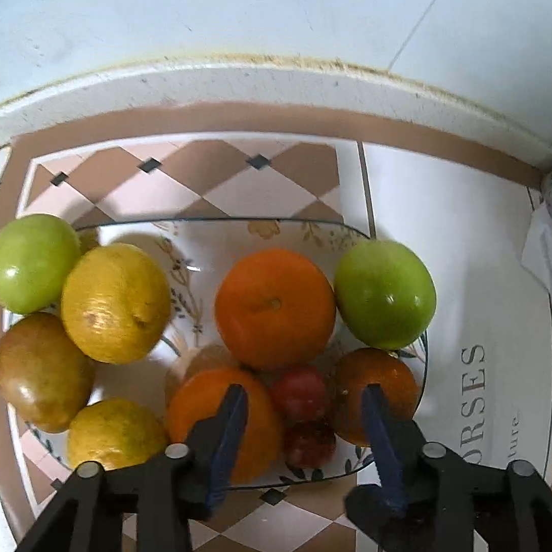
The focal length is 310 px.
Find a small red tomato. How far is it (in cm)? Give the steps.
Pixel: (299, 394)
Edge pixels: (273, 402), (326, 387)
Size in the image = √((326 - 273)² + (402 - 387)²) = 55 px
True size ≈ 2.8 cm
Depth = focal length × true size / size in the image = 310 × 2.8 / 55 = 15.8 cm
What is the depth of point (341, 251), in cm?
19.6
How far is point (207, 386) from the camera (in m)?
0.143
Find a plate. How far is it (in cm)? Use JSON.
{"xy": [194, 253], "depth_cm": 18.2}
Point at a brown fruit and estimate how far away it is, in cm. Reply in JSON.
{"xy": [40, 371], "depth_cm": 11.0}
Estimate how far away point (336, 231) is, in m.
0.190
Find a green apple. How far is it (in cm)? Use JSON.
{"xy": [382, 284], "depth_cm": 15.0}
